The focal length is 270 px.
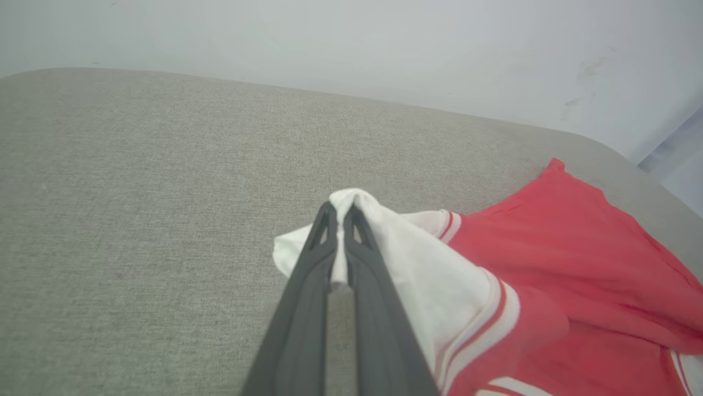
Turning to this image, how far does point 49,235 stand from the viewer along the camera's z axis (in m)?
0.170

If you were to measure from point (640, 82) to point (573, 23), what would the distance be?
1.061 feet

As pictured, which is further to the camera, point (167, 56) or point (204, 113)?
point (167, 56)

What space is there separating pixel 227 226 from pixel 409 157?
0.688 feet

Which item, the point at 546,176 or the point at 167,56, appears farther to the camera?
the point at 167,56

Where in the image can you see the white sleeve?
[407,258]

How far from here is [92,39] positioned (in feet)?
1.587

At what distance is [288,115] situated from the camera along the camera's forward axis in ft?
1.119

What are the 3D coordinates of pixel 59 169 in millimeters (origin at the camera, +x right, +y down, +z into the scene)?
(-234, -15, 209)

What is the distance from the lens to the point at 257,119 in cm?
31.9

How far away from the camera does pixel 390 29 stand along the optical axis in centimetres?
53.7

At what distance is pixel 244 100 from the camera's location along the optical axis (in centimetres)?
35.7

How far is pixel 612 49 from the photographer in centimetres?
61.2

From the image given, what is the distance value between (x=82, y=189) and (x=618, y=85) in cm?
107.1

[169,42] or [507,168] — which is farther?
[169,42]

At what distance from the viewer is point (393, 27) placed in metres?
0.535

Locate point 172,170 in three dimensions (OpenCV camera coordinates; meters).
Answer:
(-0.151, -0.015, 0.230)

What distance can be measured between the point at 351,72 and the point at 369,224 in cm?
56.2
